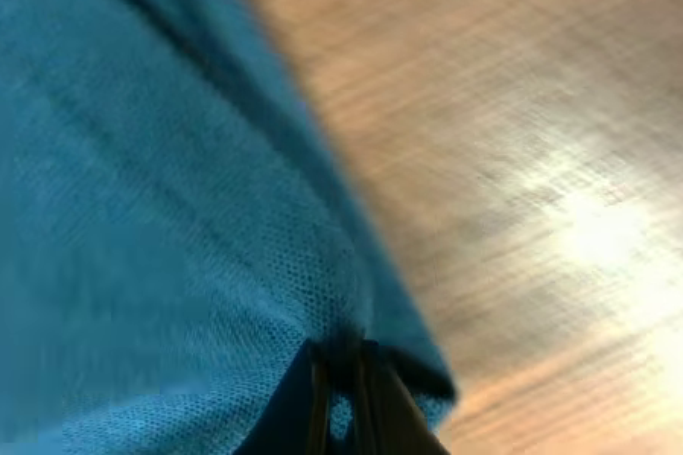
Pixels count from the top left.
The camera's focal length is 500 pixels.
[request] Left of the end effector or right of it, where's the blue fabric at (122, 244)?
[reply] Should be left.
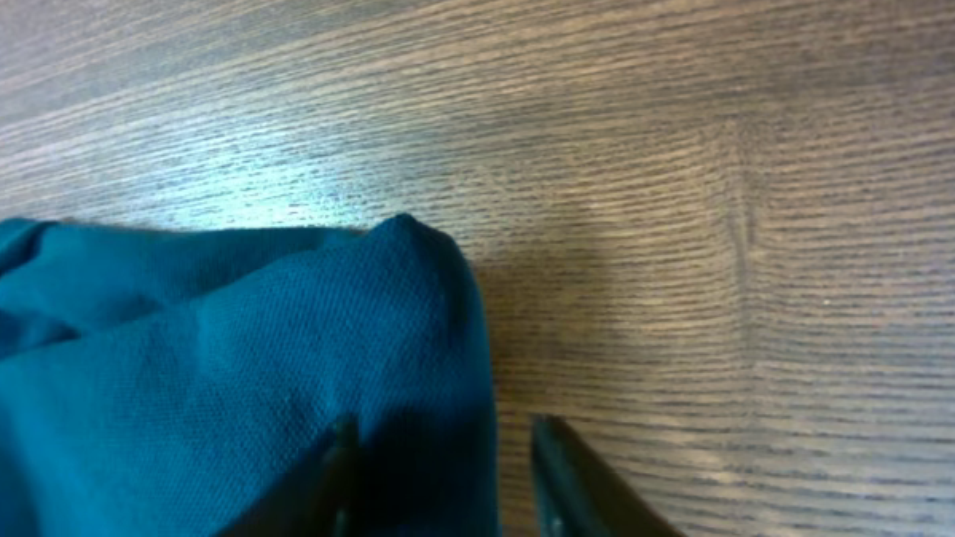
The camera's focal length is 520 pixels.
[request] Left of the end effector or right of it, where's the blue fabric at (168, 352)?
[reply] Should be left.
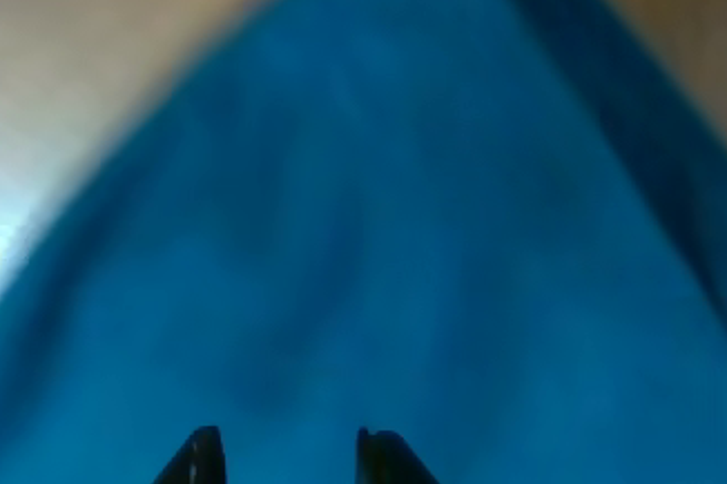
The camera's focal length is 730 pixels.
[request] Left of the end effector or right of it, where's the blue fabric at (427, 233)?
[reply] Should be right.
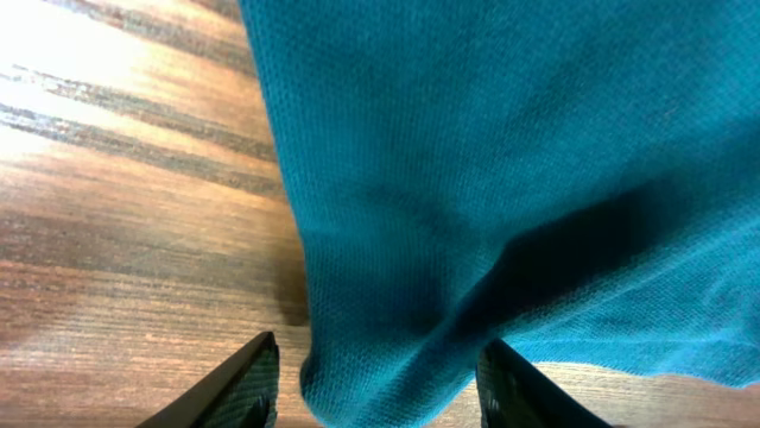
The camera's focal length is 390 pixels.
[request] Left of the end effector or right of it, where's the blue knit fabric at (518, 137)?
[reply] Should be right.
